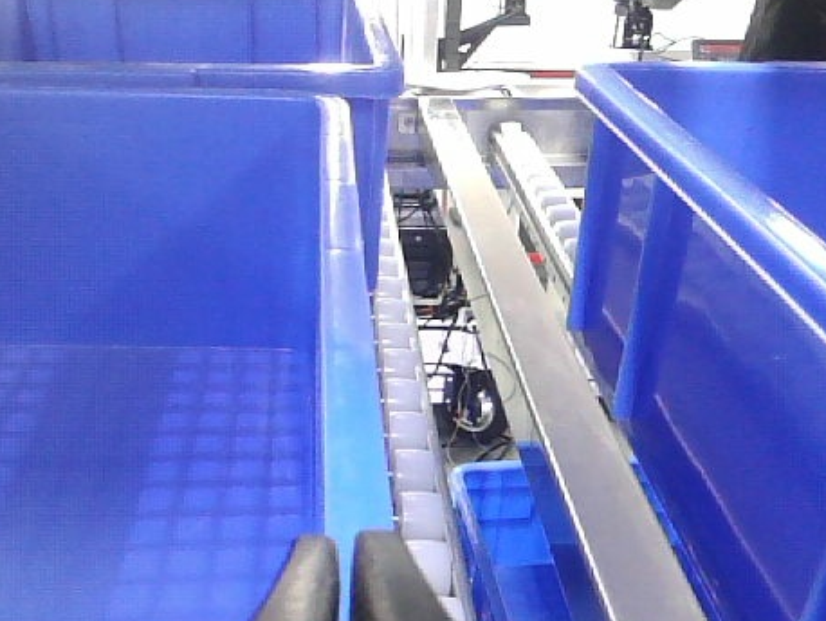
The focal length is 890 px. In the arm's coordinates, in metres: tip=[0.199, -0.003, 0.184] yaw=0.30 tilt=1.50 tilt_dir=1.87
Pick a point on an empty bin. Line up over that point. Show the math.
Empty bin: pixel (65, 430)
Going straight down, the gripper lands: below the picture
Error right in the picture ~ -0.143 m
Error up in the picture ~ 0.323 m
Picture right, in the arm's axes = (cos(yaw), sin(yaw)) = (cos(0.30), sin(0.30)) = (0.955, 0.296)
Picture up, in the arm's axes = (-sin(yaw), cos(yaw)) = (-0.296, 0.955)
Move = error right * picture right + error up * picture up = -0.143 * (0.955, 0.296) + 0.323 * (-0.296, 0.955) = (-0.232, 0.266) m
Target = tip + move = (0.199, -0.003) + (-0.232, 0.266) = (-0.033, 0.263) m
Distance to move = sqrt((-0.232)**2 + 0.266**2) = 0.353 m
Already lined up (within 0.02 m)? 0.353 >= 0.02, so no
